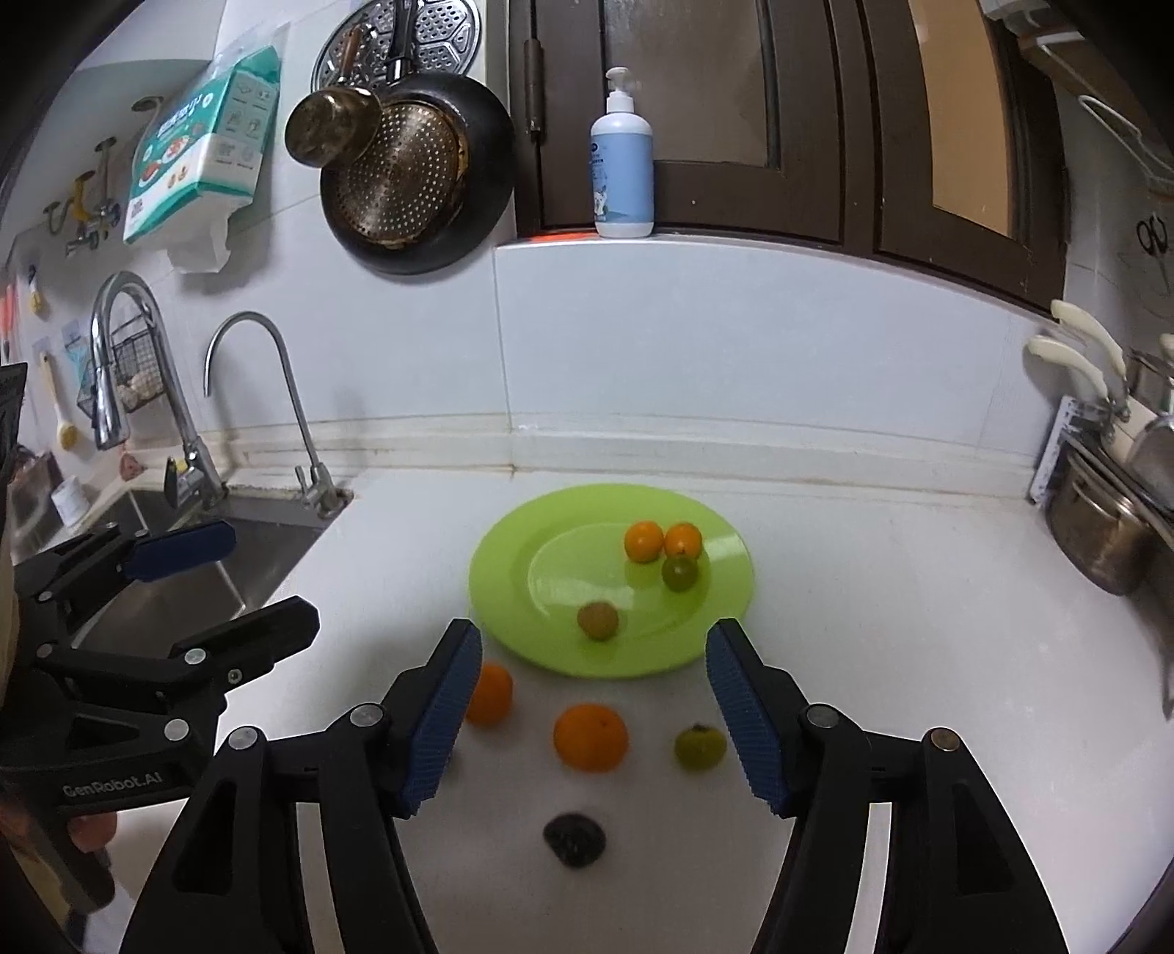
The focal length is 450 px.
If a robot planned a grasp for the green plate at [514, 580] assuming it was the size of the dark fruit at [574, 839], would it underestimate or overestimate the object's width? underestimate
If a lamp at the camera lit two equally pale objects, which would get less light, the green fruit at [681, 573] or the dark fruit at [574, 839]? the green fruit
